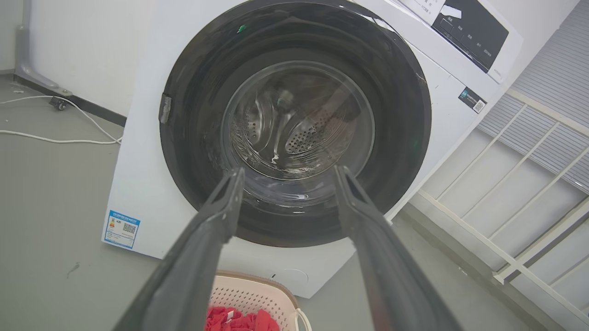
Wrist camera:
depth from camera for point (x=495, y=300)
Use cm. 135.0cm.
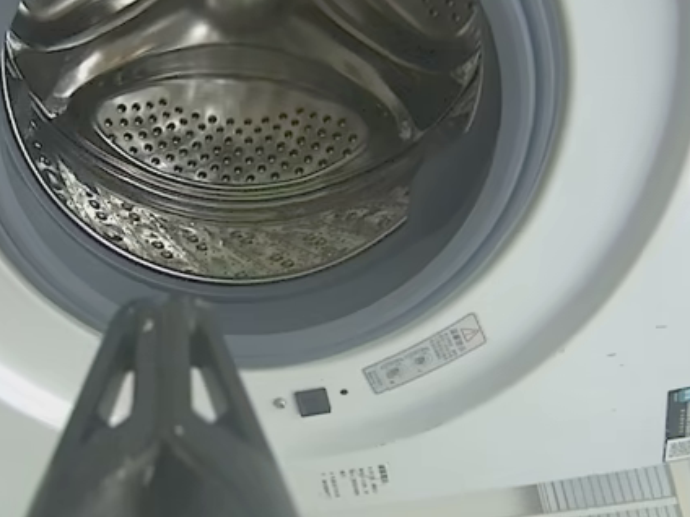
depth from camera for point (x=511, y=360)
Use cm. 55.6cm.
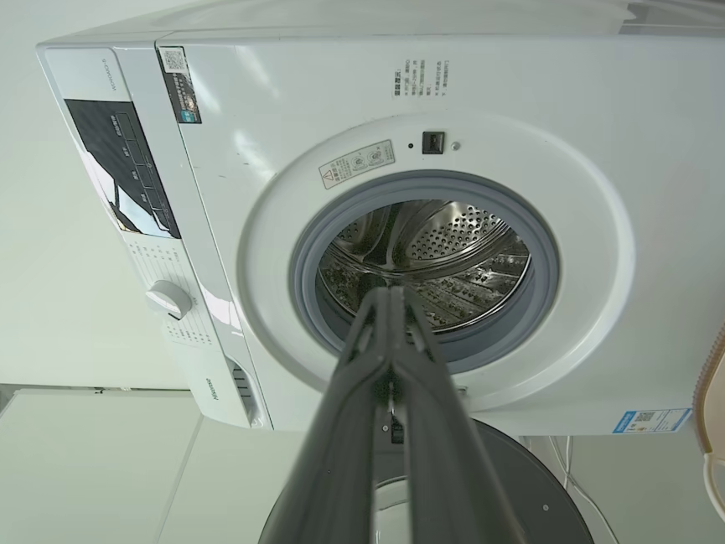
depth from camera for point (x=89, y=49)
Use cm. 37.3cm.
